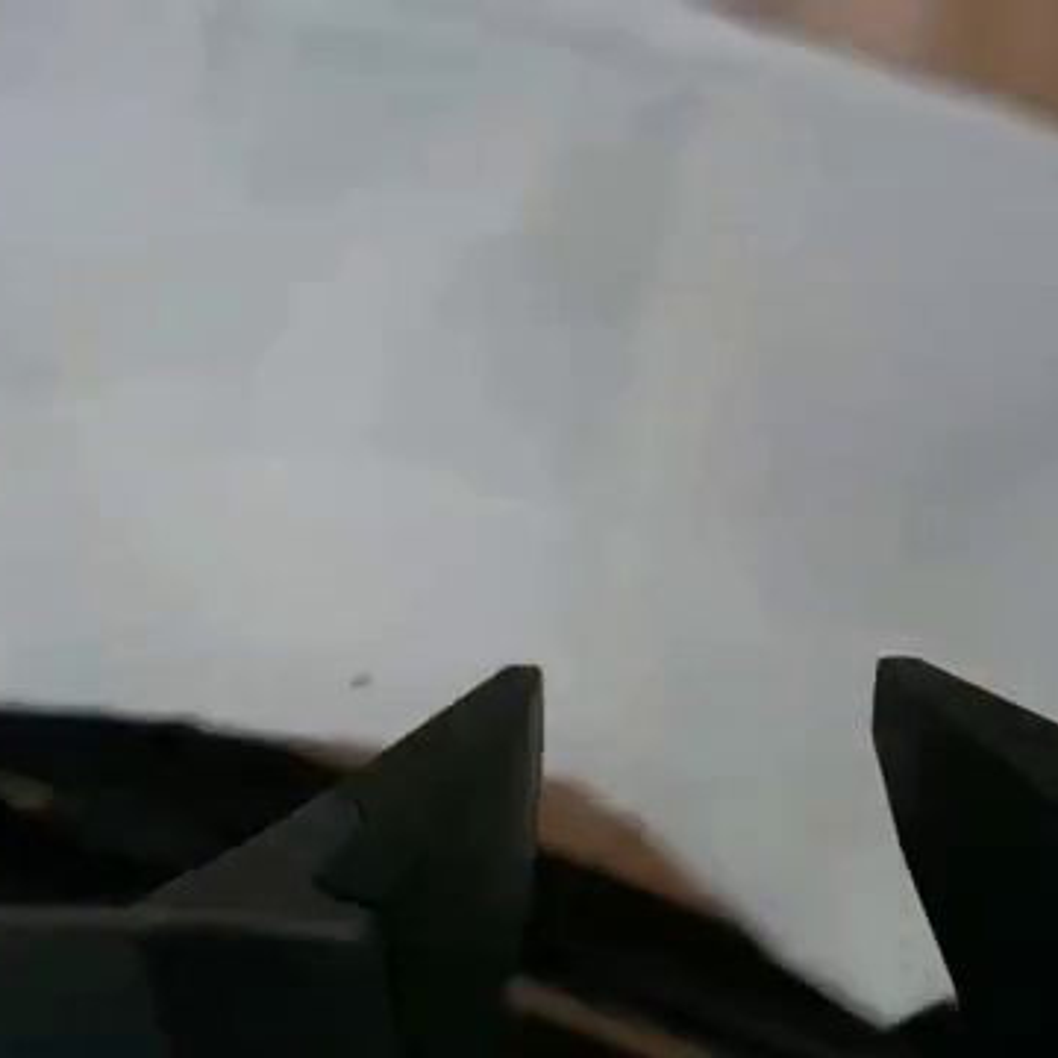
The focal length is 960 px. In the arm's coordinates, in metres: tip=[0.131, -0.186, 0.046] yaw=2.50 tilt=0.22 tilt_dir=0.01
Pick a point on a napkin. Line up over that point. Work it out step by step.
Napkin: pixel (648, 442)
Going straight down, the gripper lands at: (746, 499)
Gap right in the picture ≈ -0.017 m
Gap up in the picture ≈ 0.009 m
Picture right, in the arm's axes = (cos(yaw), sin(yaw)) = (cos(2.50), sin(2.50)) = (-0.801, 0.598)
Picture up, in the arm's axes = (-sin(yaw), cos(yaw)) = (-0.598, -0.801)
Move = gap right × picture right + gap up × picture up = -0.017 × (-0.801, 0.598) + 0.009 × (-0.598, -0.801) = (0.008, -0.017) m
New position = tip + move = (0.131, -0.186) + (0.008, -0.017) = (0.139, -0.203) m
Length of the move = √(0.008² + (-0.017)²) = 0.019 m
Lined up before the move (within 0.02 m)? 0.019 < 0.02, so yes
